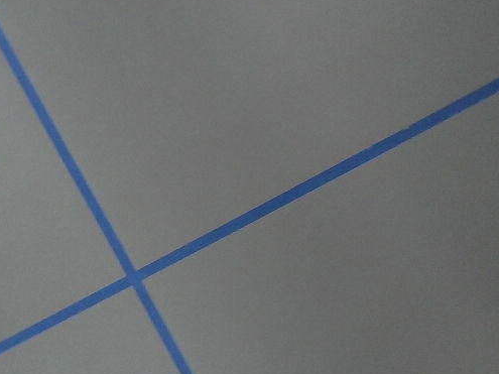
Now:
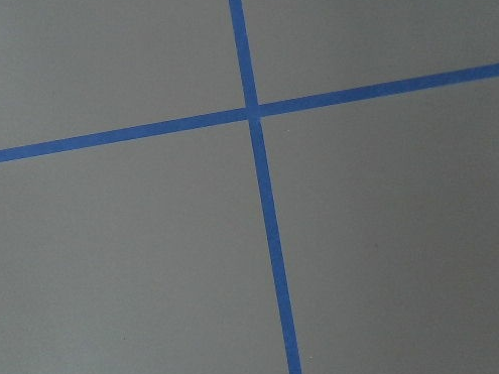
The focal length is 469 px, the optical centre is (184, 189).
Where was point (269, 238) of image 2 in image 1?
out of view
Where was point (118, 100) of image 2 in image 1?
[23, 302]
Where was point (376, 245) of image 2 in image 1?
[278, 358]
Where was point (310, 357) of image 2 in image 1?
out of view
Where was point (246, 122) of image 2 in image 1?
[131, 288]
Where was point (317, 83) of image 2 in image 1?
[178, 236]
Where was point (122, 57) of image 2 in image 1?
[14, 266]
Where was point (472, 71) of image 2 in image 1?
[305, 183]
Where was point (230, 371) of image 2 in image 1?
out of view
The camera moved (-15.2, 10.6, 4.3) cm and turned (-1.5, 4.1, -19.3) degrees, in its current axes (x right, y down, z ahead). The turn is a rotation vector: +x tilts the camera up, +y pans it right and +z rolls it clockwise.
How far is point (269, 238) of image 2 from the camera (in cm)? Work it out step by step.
In image 1: out of view, so can't triangulate
Depth by eye: about 37.8 cm
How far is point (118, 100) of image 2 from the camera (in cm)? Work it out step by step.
In image 1: (23, 302)
Lens distortion: small
With the camera's turn undone = (23, 302) rotated by (1.5, -4.1, 19.3) degrees = (-41, 226)
Parallax in x = -41 - 118 = -159 px
Pixels from centre = -41 - 184 = -225 px
Depth = (focal length * move right - pixels from centre * move ahead) / parallax = (469 * (-15.2) - (-225) * 4.3) / (-159) = (-7128.8 - (-967.5)) / (-159) = -6161.3 / (-159) = 38.8 cm
